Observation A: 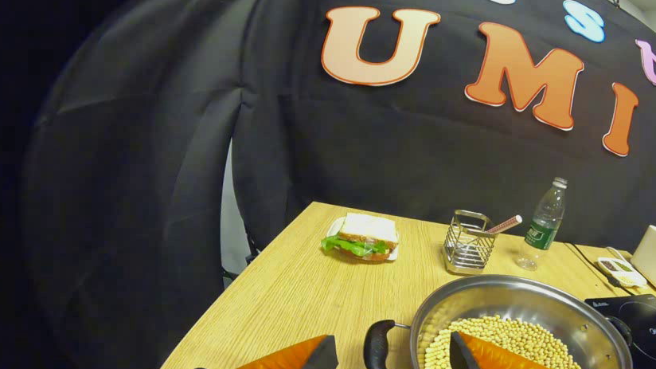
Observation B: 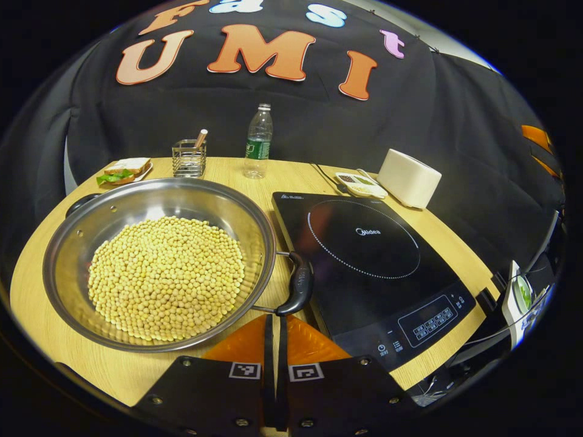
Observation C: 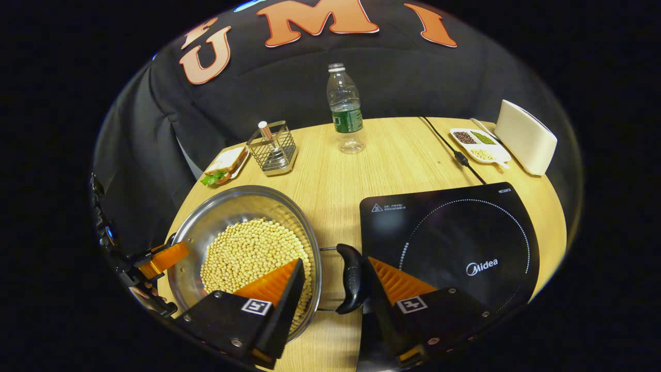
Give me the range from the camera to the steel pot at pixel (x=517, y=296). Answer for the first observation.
roughly 0.237 meters
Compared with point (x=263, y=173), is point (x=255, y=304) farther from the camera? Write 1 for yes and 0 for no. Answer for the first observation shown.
0
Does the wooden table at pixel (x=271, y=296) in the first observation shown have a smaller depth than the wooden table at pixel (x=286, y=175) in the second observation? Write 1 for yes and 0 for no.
1
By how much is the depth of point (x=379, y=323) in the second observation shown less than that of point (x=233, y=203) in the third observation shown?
0.076 meters
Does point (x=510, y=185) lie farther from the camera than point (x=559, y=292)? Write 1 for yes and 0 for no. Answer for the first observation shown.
1
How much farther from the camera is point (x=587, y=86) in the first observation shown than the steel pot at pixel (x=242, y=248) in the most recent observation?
0.198 meters
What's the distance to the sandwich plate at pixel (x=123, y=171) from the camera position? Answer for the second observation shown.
roughly 0.329 meters
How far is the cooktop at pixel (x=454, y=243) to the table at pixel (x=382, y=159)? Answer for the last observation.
roughly 0.245 meters
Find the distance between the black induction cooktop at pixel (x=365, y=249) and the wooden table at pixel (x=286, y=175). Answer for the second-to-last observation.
roughly 0.405 meters
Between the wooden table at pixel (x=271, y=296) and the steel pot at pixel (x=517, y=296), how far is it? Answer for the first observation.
roughly 0.340 meters
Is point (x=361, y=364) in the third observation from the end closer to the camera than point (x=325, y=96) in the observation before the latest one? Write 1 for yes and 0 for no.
1
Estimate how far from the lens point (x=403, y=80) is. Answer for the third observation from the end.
roughly 0.622 meters
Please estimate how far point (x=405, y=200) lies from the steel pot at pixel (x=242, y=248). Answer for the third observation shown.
roughly 0.247 meters
